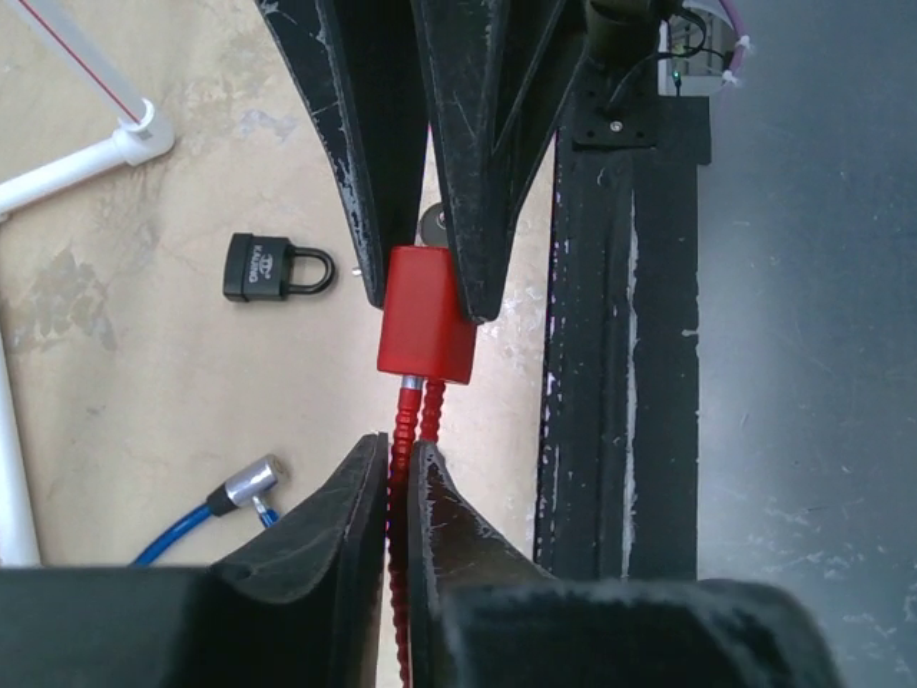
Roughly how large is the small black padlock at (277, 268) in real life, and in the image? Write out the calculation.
True span ≈ 8.8 cm
Edge pixels: (225, 268), (334, 268)
Span in pixels = 334 - 225 = 109 px
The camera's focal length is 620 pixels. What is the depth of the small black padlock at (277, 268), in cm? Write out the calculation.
Depth = focal length · true span / span in pixels = 620 · 8.8 / 109 = 50.1 cm
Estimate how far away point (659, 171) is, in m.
0.51
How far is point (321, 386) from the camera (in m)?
0.50
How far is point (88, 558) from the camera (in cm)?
48.0
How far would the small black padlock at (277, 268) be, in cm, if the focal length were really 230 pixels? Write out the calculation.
Depth = focal length · true span / span in pixels = 230 · 8.8 / 109 = 18.6 cm
